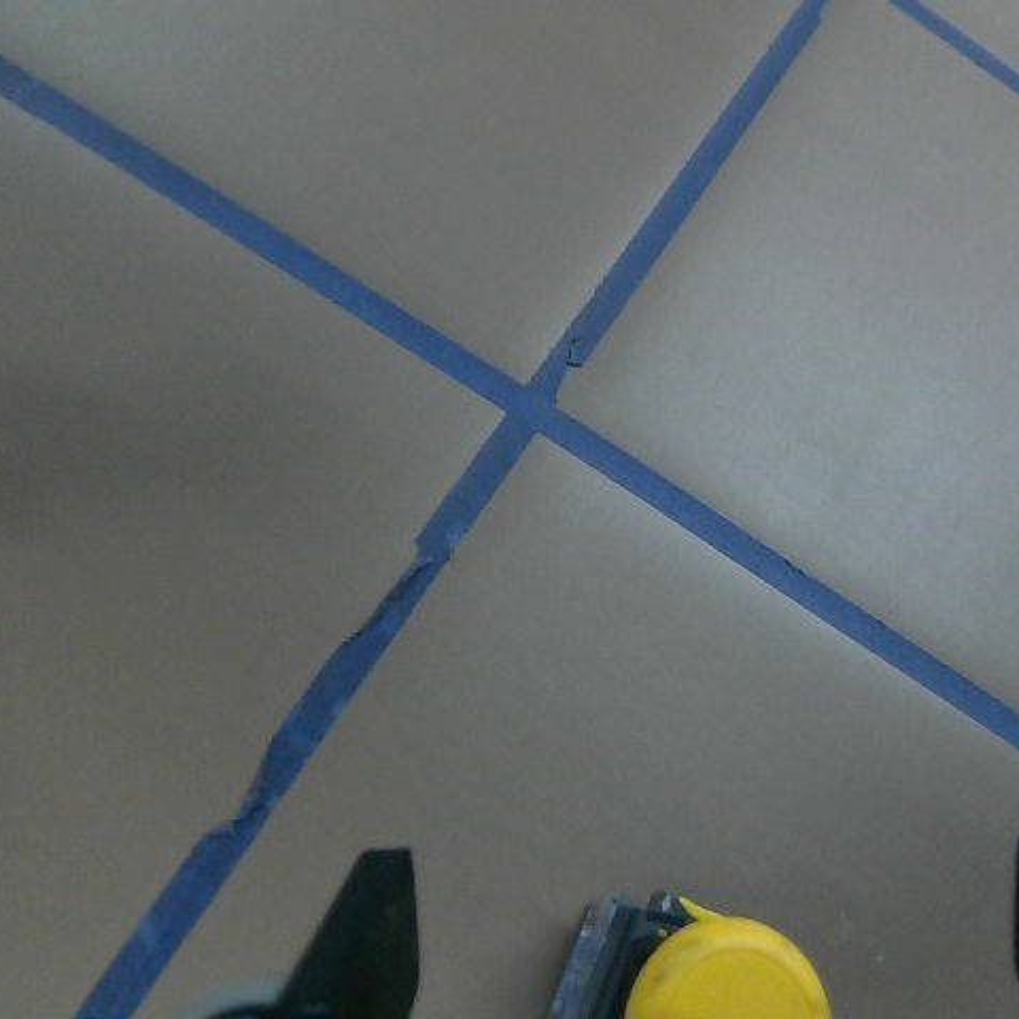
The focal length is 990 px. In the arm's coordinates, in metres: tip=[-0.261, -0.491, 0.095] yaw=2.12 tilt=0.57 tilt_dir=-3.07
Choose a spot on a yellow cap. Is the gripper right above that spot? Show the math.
Yellow cap: at (727, 966)
Where the gripper would land: (577, 889)
Gap right in the image: about 0.022 m
Gap up in the image: about -0.017 m
Image right, in the arm's axes = (cos(yaw), sin(yaw)) = (cos(2.12), sin(2.12)) = (-0.522, 0.853)
Image up, in the arm's axes = (-sin(yaw), cos(yaw)) = (-0.853, -0.522)
Move = gap right * image right + gap up * image up = 0.022 * (-0.522, 0.853) + (-0.017) * (-0.853, -0.522) = (0.003, 0.028) m
New position = tip + move = (-0.261, -0.491) + (0.003, 0.028) = (-0.258, -0.463) m
Length of the move = sqrt(0.003^2 + 0.028^2) = 0.028 m
Lined up (within 0.02 m)? 0.028 >= 0.02, so no
